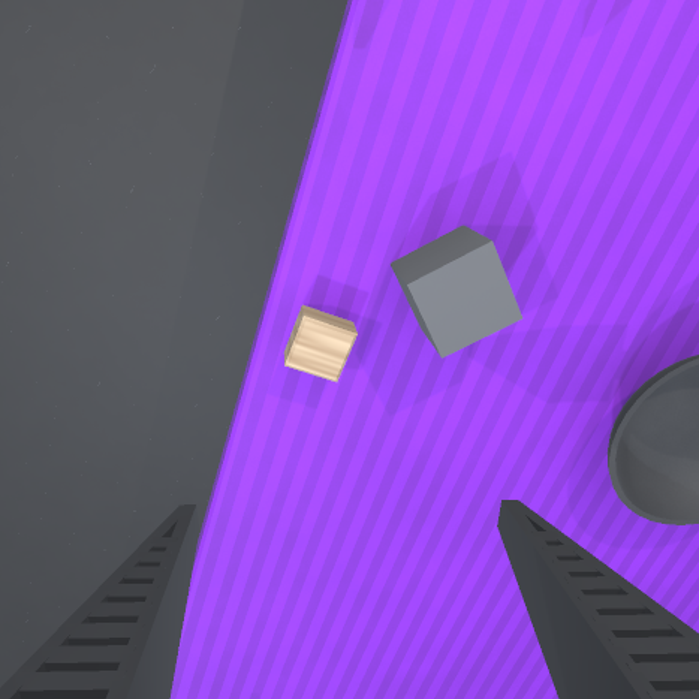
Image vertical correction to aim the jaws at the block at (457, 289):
up
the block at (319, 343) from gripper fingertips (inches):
4
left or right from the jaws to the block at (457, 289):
right
